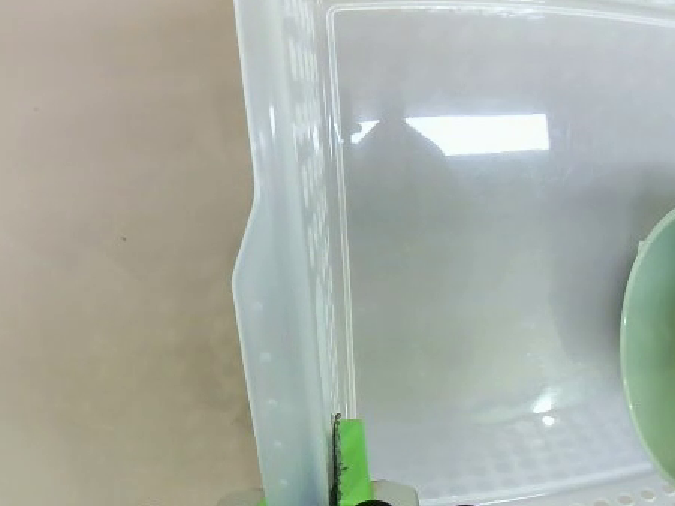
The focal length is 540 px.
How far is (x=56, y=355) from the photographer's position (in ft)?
0.57

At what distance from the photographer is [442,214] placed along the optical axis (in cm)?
18.2

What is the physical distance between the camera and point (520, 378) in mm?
204

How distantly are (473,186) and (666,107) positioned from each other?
0.09 m

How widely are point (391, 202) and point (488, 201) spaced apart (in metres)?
0.04

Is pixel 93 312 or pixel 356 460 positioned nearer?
pixel 356 460

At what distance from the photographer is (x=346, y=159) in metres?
0.17

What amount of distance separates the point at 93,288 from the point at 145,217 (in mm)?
31

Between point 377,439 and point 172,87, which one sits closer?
point 172,87

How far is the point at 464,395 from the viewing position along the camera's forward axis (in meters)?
0.20

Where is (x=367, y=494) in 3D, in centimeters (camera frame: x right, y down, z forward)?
(0.7, 4.8, 10.2)

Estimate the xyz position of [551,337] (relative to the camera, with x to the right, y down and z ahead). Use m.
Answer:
(0.084, 0.032, 0.199)

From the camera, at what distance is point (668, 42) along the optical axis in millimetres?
173

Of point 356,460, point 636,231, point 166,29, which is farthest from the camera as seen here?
point 636,231

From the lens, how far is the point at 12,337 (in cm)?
16.7

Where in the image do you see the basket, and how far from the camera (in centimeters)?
[277,298], 9.0 centimeters

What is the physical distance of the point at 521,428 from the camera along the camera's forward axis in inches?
8.30

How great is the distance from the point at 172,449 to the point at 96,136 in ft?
0.39
